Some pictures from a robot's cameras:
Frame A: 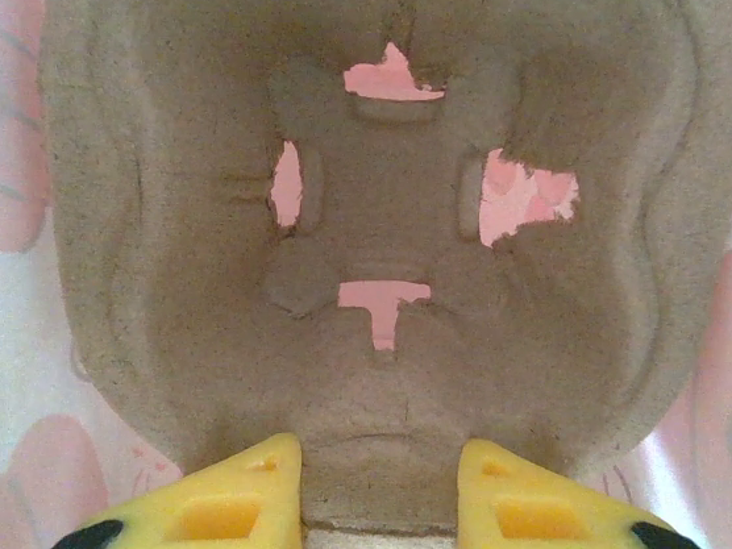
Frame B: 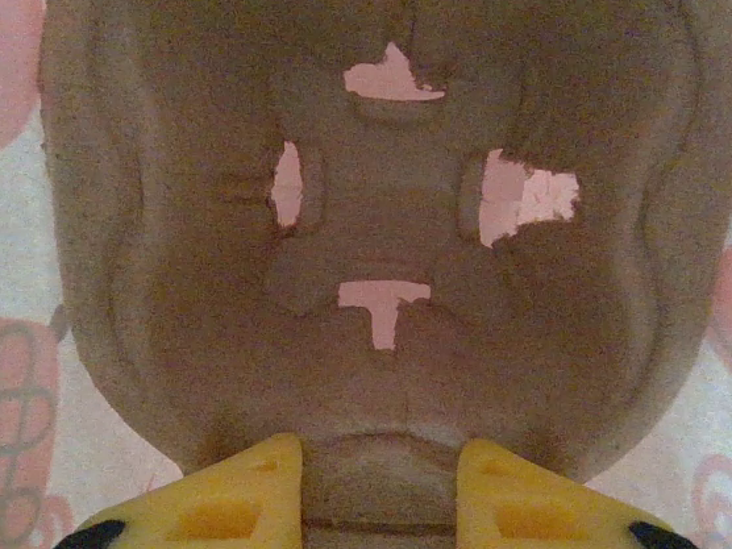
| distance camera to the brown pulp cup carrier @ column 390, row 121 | 10.9 centimeters |
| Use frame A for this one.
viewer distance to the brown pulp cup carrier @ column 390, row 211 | 11.4 centimeters |
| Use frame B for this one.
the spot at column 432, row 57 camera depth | 10.3 centimeters |
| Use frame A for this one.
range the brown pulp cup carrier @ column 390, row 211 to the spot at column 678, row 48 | 6.0 centimeters |
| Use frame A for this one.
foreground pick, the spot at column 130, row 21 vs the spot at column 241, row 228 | the spot at column 130, row 21 |
